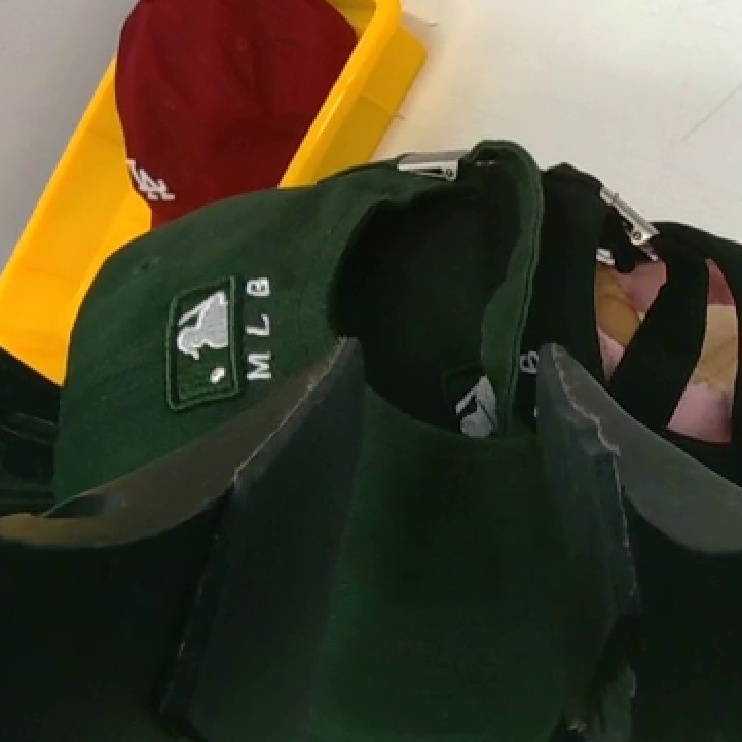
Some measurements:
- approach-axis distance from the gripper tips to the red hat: 0.35 m
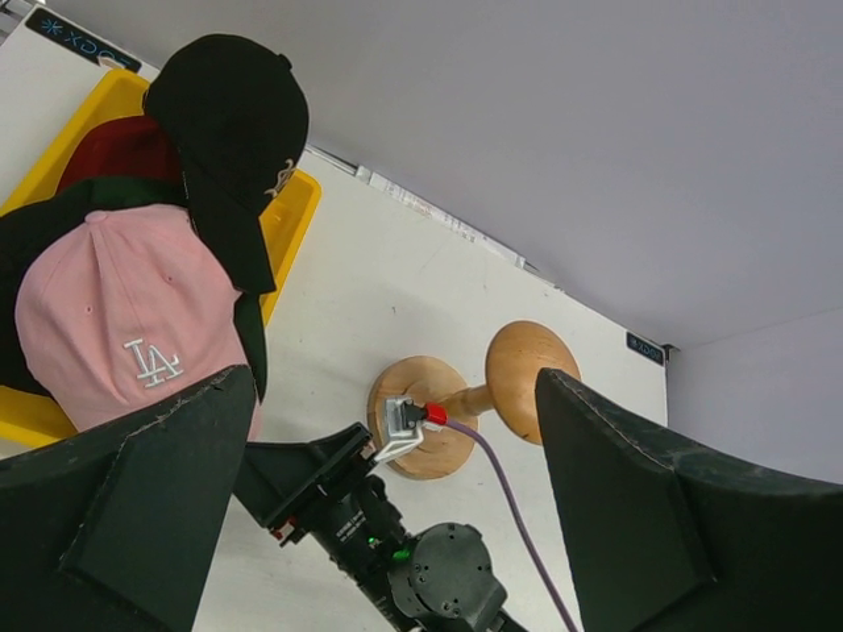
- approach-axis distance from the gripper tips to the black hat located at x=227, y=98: 0.33 m
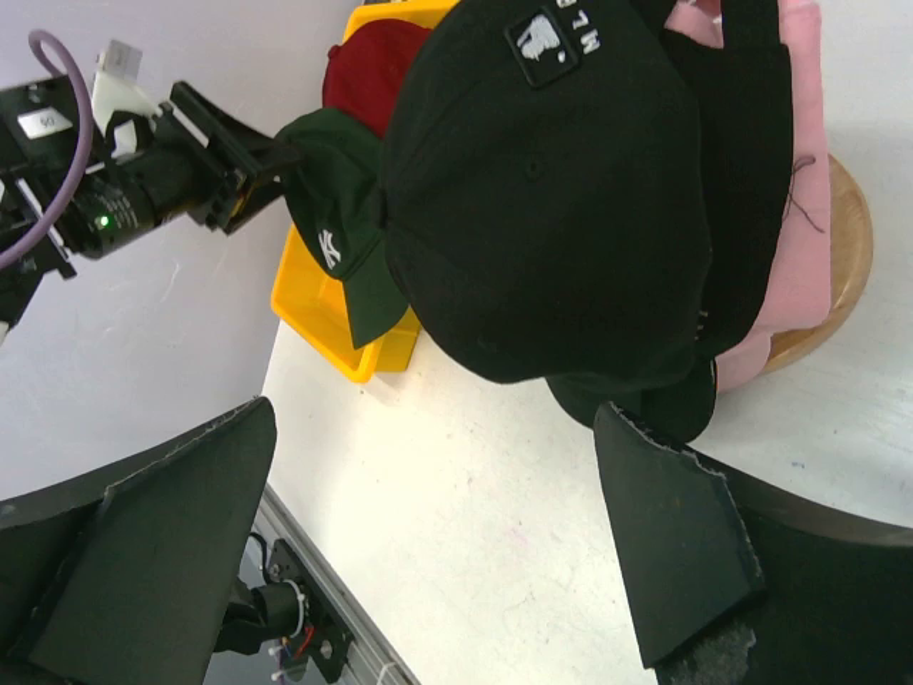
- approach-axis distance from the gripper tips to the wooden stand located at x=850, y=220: 0.16 m
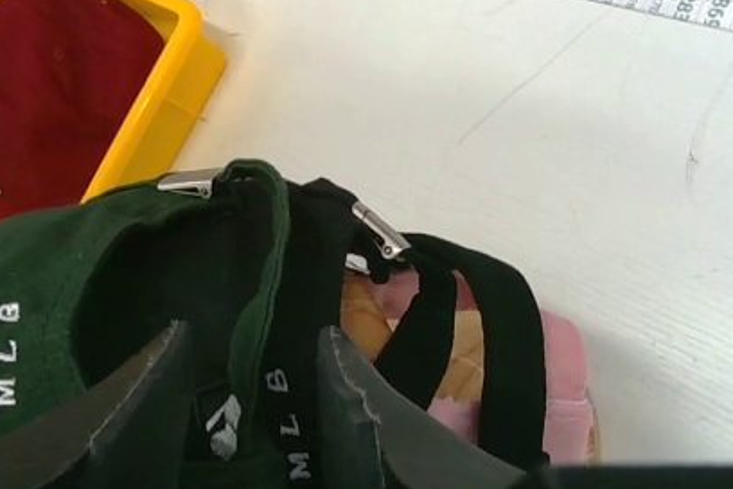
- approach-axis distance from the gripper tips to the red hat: 0.35 m
